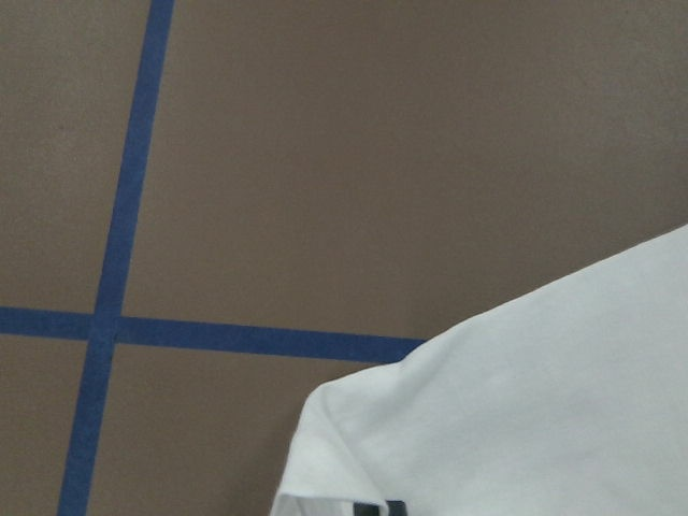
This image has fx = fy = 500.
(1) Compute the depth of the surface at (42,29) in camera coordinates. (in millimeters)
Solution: 206 mm
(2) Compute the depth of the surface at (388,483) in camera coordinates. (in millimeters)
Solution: 172 mm
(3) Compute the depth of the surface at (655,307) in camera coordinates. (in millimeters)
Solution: 188 mm
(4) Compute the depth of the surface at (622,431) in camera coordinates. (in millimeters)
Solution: 178 mm
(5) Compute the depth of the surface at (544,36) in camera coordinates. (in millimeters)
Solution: 213 mm
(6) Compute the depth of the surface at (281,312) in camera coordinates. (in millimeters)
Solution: 185 mm
